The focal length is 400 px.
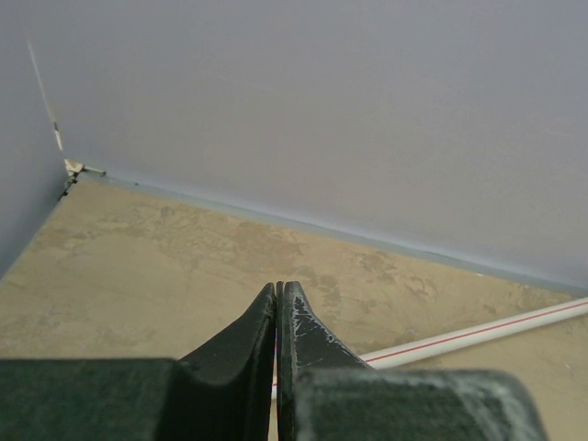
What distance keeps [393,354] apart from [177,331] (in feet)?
0.939

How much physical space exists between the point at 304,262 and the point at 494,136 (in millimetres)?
320

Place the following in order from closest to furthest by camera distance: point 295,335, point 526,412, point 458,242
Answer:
point 526,412 < point 295,335 < point 458,242

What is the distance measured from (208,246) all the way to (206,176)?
0.114 metres

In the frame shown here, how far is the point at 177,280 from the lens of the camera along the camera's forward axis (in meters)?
0.554

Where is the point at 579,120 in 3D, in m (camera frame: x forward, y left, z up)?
(0.469, -0.349, 0.122)

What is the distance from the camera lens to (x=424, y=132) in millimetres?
515

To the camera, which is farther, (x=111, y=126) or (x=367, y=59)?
(x=111, y=126)

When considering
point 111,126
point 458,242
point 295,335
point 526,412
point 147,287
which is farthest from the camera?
point 458,242

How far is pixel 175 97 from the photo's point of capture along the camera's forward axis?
1.752 feet

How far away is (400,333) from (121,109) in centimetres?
51.1

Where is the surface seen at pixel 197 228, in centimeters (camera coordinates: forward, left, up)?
(61.9, 14.9, -1.2)

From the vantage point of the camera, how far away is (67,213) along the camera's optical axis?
23.19 inches

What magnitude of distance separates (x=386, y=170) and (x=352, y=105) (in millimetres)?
116

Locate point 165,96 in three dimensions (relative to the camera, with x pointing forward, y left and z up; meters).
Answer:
(0.535, 0.172, 0.167)

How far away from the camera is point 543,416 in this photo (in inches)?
20.68

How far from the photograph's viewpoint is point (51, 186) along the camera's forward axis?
62.5 cm

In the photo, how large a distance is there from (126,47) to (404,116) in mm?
357

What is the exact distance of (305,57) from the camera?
18.33 inches

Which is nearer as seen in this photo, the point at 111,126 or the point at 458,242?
the point at 111,126

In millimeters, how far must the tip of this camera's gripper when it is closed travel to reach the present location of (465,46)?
402

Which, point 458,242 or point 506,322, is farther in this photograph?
point 458,242

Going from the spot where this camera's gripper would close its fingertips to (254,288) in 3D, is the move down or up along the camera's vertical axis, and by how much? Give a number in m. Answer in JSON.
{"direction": "down", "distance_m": 0.070}

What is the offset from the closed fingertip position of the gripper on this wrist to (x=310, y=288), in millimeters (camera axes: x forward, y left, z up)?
(441, -29, -74)

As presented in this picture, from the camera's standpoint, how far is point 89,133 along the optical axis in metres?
0.605

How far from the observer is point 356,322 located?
0.567 m

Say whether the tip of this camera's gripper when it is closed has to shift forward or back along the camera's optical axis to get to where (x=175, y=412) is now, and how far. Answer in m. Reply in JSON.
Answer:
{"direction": "back", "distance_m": 0.115}
